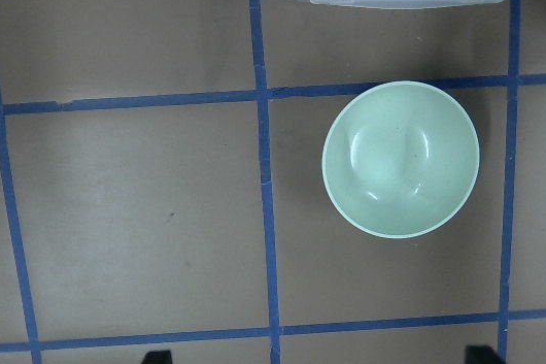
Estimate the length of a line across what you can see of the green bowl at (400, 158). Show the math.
Physical size: about 13.5 cm
Opposite edges: (400, 81), (400, 237)
Apparent size = 237 - 81 = 156 px
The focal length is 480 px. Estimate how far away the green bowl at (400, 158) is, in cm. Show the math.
Depth = focal length * physical size / apparent size = 480 * 13.5 / 156 = 41.5 cm
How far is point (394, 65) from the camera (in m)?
0.447
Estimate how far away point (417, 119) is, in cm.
44.4
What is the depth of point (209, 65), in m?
0.441
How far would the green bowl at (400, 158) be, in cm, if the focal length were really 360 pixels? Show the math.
Depth = focal length * physical size / apparent size = 360 * 13.5 / 156 = 31.2 cm
